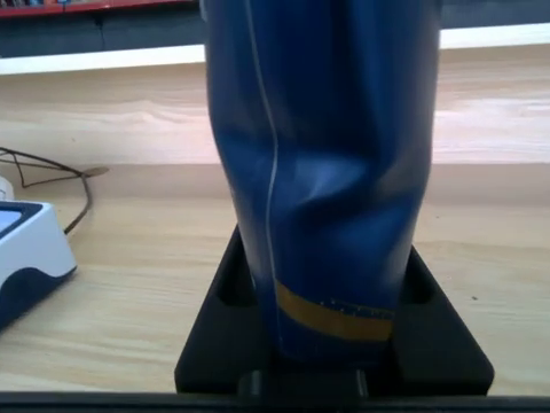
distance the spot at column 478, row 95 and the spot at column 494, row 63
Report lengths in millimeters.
38 millimeters
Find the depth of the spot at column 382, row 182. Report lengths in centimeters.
4.9 centimeters
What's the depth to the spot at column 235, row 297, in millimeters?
85 millimeters
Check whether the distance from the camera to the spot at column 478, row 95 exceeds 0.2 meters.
Yep
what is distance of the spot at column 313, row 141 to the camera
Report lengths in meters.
0.047 meters
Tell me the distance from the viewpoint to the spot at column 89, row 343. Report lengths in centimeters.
26.5 centimeters
